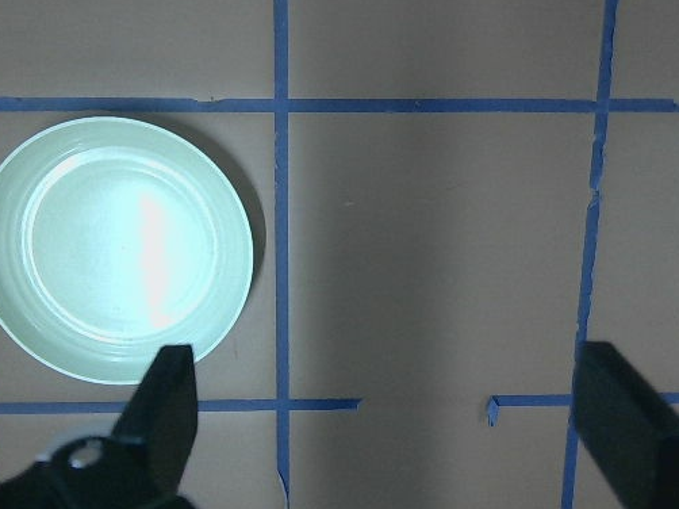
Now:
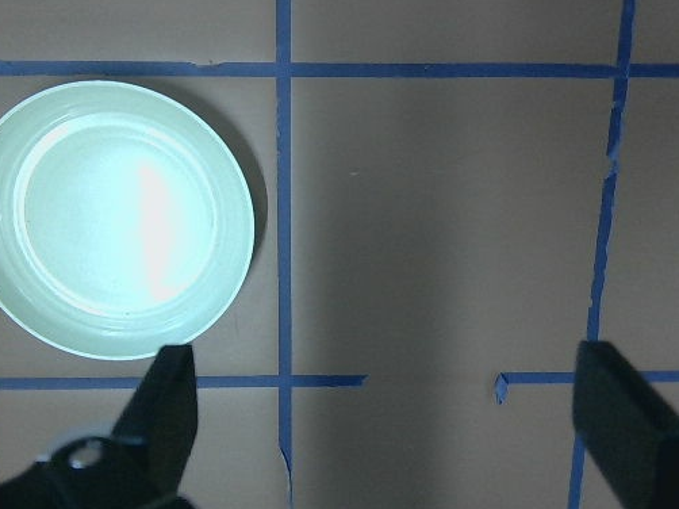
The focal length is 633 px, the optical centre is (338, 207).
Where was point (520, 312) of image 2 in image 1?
[509, 336]
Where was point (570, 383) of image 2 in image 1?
[559, 404]
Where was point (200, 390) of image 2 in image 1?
[200, 412]
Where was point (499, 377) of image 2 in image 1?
[491, 399]
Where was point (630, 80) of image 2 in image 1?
[610, 114]
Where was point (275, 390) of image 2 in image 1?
[273, 413]
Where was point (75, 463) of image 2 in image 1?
on the gripper
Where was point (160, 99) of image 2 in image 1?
[163, 134]
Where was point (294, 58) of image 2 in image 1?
[291, 94]
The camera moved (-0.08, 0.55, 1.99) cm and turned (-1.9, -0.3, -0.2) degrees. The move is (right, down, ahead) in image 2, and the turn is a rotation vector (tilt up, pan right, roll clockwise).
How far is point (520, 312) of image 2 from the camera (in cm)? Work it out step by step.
Same point in image 1: (509, 336)
Lens distortion: small
Corrected for the turn = (509, 336) rotated by (1.9, 0.3, 0.2) degrees = (511, 315)
Parallax in x = 511 − 520 = -9 px, too small to triangulate
Estimated depth ≈ 48.4 cm
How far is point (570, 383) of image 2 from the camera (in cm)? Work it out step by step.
Same point in image 1: (559, 404)
Lens distortion: small
Corrected for the turn = (559, 404) rotated by (1.9, 0.3, 0.2) degrees = (560, 382)
Parallax in x = 560 − 570 = -10 px
Pixels from centre = 560 − 338 = 222 px
Depth = (focal length × move right − pixels from centre × move ahead) ÷ parallax = (633 × (-0.08) − 222 × 1.99) ÷ (-10) = (-50.64 − 441.78) ÷ (-10) = -492.42 ÷ (-10) = 49.2 cm
